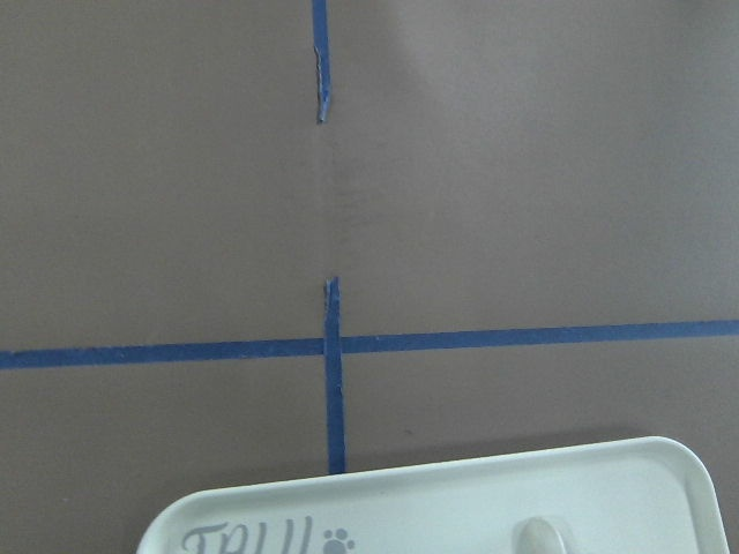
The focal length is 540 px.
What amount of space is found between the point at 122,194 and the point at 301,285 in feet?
0.38

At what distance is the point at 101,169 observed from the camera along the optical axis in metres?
0.31

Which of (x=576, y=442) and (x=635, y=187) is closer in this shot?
(x=576, y=442)

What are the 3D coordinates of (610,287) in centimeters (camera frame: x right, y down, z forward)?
(15.3, 0.5, 34.2)

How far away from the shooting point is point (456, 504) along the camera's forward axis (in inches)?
11.36

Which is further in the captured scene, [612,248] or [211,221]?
[612,248]

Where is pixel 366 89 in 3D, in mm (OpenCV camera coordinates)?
(-2, -126, 356)

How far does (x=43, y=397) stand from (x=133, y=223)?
0.10 meters

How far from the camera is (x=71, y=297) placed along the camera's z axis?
0.29 meters

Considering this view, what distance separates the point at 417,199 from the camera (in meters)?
0.34

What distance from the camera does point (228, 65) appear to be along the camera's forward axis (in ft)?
1.13

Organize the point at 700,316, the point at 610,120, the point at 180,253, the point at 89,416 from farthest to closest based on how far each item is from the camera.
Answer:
the point at 610,120 → the point at 700,316 → the point at 180,253 → the point at 89,416

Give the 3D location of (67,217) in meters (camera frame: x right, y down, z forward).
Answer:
(-0.170, -0.035, 0.302)

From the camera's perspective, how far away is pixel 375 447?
292 millimetres

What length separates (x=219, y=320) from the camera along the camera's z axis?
299 mm

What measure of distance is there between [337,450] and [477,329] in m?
0.11

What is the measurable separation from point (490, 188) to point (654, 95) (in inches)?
6.16

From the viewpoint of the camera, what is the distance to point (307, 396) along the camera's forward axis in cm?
29.4

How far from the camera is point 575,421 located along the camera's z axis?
0.31 m

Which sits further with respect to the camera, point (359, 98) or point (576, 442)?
point (359, 98)

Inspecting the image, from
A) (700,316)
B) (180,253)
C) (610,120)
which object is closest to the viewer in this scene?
(180,253)

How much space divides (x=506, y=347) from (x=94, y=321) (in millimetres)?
232

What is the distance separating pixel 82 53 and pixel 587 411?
0.38 meters
